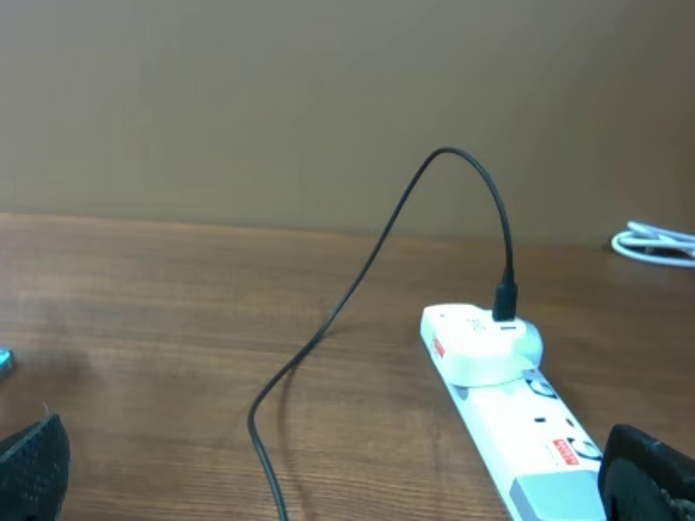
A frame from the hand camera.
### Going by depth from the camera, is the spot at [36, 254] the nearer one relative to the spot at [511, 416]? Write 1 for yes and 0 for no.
0

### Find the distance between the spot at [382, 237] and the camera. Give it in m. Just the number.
0.623

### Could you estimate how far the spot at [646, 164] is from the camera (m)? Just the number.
0.599

